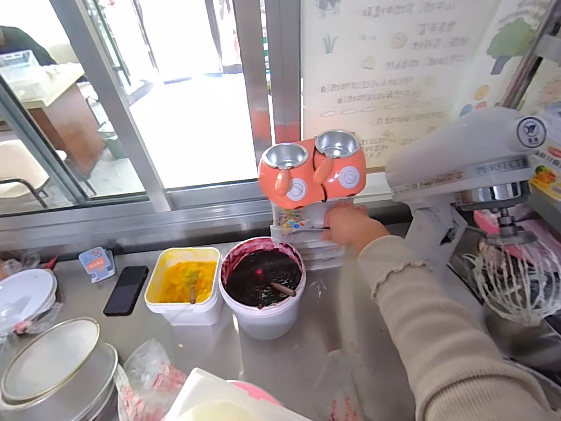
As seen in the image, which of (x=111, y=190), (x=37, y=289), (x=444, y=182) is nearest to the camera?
(x=444, y=182)

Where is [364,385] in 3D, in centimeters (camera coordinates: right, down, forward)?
(19.7, 40.8, 66.4)

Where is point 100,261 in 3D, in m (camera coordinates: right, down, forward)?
(-0.535, 0.153, 0.848)

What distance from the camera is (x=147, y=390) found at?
654 millimetres

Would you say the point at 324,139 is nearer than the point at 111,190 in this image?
Yes

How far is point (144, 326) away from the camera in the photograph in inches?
31.02

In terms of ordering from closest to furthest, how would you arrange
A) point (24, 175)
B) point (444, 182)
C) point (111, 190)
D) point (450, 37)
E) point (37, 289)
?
point (444, 182) → point (450, 37) → point (37, 289) → point (24, 175) → point (111, 190)

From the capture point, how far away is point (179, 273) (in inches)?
30.93

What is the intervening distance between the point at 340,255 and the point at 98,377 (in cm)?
66.9

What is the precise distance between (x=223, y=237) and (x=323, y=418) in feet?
1.945

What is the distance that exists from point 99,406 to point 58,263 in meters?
0.525

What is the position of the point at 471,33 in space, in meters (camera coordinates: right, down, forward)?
(0.416, -0.384, 0.619)

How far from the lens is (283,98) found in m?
0.645

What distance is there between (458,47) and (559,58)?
0.596ft

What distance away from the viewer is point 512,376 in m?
0.278

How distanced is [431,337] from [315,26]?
593 mm

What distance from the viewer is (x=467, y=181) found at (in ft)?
1.644

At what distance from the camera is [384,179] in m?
0.725

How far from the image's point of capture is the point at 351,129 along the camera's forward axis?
752mm

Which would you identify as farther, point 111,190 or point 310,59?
point 111,190

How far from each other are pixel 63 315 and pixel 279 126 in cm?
76.8

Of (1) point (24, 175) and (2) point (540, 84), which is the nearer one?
(2) point (540, 84)

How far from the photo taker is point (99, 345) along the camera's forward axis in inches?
25.99
